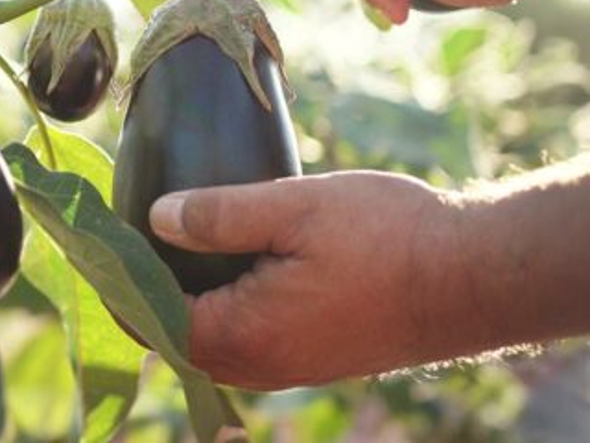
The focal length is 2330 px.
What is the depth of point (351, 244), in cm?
99.6
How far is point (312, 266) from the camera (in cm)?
99.3
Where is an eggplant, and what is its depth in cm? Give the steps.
Pixel: (200, 144)
Opposite edges: (179, 285), (222, 50)
Apparent span = sqrt((222 - 179)^2 + (285 - 50)^2) = 239 px
Real span: about 9.6 cm
Distance = focal length * real span / apparent span = 2330 * 9.6 / 239 = 93.6 cm
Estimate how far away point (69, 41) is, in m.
0.992
